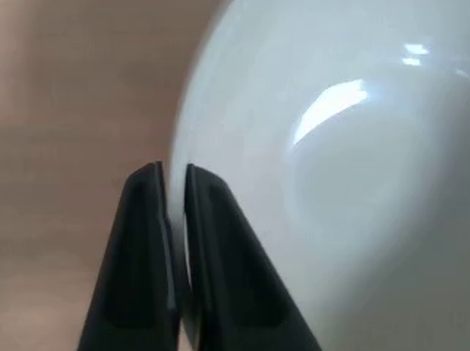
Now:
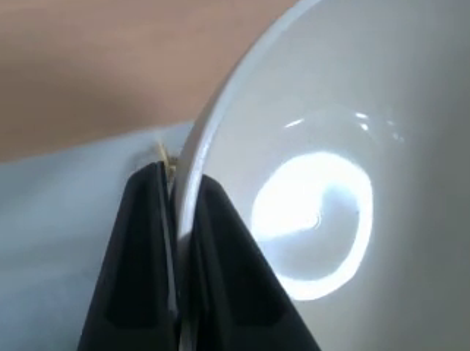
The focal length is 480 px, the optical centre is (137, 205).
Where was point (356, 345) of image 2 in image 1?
out of view
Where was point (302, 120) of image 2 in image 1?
moved
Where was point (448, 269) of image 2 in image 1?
out of view
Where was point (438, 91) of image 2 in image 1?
out of view
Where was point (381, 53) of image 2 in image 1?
out of view
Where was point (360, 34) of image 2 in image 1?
out of view
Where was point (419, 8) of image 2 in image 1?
out of view
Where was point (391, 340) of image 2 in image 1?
out of view
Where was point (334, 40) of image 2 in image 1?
out of view
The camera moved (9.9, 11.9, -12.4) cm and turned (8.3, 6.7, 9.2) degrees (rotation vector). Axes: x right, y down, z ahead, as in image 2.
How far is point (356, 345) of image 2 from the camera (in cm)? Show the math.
In image 1: out of view, so can't triangulate
Estimated depth ~ 16.5 cm
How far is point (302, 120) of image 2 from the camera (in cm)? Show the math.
In image 1: it moved, so can't triangulate
Estimated depth ~ 15.4 cm
